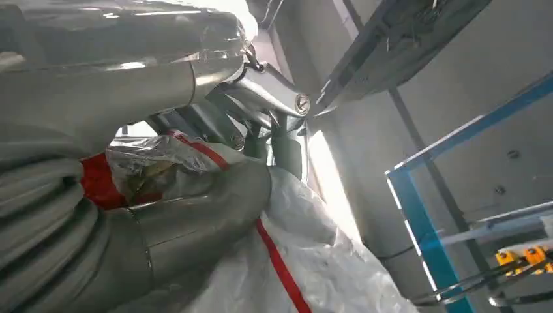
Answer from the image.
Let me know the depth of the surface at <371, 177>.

2.589 metres

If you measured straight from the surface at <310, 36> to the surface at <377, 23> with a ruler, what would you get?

3.075 metres

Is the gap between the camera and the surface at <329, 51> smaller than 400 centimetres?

Yes

